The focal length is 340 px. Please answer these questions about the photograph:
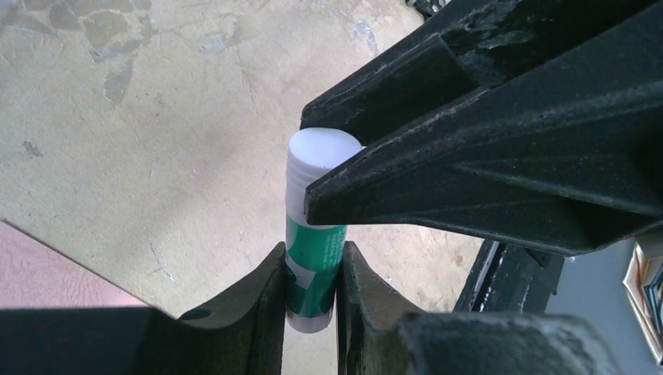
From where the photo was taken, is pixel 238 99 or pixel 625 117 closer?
pixel 625 117

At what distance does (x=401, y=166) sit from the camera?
6.9 cm

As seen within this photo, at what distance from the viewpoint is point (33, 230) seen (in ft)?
0.64

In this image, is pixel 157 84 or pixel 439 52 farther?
pixel 157 84

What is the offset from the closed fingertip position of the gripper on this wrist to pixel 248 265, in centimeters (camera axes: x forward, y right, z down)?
(11.1, -6.0, 3.3)

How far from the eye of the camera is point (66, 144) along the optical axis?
0.21 m

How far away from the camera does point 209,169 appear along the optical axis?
9.92 inches

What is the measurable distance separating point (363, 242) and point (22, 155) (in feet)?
0.84

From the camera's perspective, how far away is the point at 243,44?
27.9 cm

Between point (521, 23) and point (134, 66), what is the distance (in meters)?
0.25

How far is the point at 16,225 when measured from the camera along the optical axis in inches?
7.53

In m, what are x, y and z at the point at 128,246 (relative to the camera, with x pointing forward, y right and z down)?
(0.219, -0.137, 0.037)

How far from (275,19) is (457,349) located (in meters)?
0.32

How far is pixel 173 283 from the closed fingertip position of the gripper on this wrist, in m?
0.14

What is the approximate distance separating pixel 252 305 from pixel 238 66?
24.2 centimetres

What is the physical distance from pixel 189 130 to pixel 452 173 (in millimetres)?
224

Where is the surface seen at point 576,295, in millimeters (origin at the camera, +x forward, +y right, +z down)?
(510, 369, 162)

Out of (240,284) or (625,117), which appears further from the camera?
(240,284)

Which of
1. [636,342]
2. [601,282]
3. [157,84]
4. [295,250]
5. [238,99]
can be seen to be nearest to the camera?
[295,250]

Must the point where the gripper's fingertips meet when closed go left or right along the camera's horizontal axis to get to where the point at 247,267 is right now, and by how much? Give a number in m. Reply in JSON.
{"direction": "left", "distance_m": 0.061}

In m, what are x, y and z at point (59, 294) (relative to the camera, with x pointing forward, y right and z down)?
(0.196, -0.163, 0.061)

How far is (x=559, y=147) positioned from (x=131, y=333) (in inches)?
3.06

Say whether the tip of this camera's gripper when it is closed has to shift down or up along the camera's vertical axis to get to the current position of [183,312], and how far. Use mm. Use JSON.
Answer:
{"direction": "down", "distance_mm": 60}

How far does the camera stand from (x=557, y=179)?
0.07 meters

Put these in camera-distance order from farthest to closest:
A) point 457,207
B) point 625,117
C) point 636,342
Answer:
point 636,342, point 457,207, point 625,117

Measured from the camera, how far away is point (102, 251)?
0.21 meters

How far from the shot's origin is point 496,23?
7.4 centimetres
